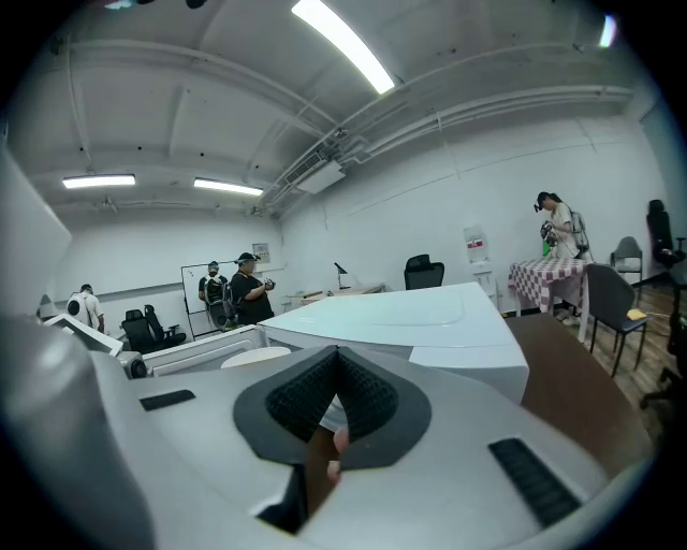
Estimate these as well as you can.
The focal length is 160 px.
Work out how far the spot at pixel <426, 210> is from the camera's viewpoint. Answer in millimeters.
2191mm.

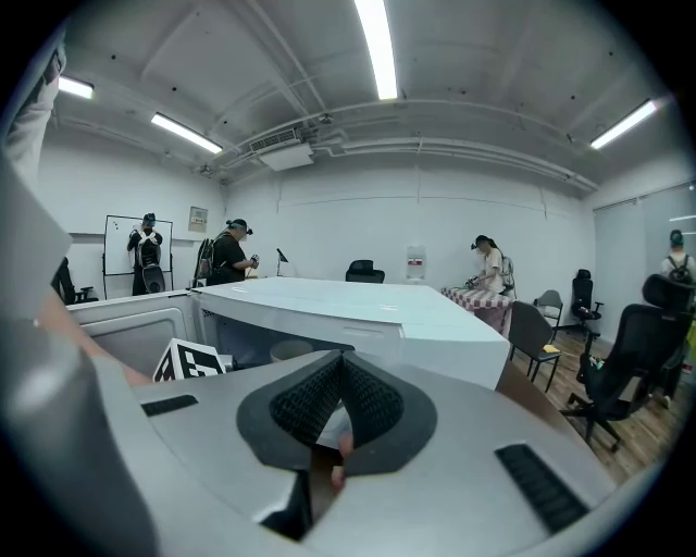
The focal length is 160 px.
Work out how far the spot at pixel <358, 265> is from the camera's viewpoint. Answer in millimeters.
1877mm.

